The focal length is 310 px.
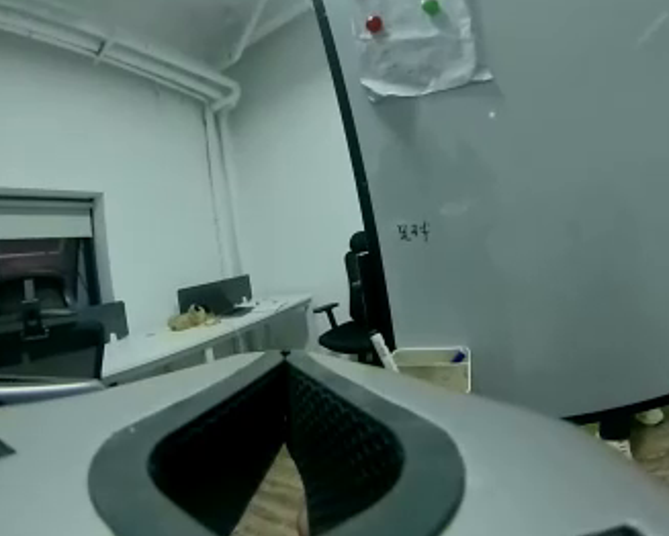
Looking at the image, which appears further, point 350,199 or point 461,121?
point 350,199

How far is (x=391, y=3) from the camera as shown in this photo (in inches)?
16.62

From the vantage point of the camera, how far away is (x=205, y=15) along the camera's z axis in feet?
6.974

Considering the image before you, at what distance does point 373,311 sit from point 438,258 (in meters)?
0.138

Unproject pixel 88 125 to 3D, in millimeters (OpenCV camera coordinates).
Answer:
(-1772, -977, 1656)

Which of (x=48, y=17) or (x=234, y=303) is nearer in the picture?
(x=48, y=17)

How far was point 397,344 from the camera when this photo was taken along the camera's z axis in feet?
1.728

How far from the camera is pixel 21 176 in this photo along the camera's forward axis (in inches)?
51.05

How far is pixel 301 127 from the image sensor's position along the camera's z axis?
100.65 inches

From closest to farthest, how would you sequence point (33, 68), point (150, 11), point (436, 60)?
1. point (436, 60)
2. point (33, 68)
3. point (150, 11)

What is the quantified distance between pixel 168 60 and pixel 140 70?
25.2cm

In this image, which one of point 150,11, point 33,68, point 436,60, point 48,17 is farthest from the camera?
point 150,11

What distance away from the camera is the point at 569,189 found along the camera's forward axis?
1.280 ft

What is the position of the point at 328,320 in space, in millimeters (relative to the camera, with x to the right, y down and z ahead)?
(-48, 445, 2674)

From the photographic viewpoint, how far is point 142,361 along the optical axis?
1398 millimetres

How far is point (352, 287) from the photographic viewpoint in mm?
2585

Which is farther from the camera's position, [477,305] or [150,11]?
[150,11]

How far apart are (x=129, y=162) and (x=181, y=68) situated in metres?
0.947

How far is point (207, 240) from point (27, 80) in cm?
190.9

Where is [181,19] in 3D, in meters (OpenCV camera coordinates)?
(-1.380, -2.274, 2.056)

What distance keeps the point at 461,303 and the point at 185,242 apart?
238.6 centimetres

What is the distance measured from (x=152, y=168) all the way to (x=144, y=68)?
833 mm

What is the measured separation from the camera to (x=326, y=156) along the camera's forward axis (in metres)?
2.527
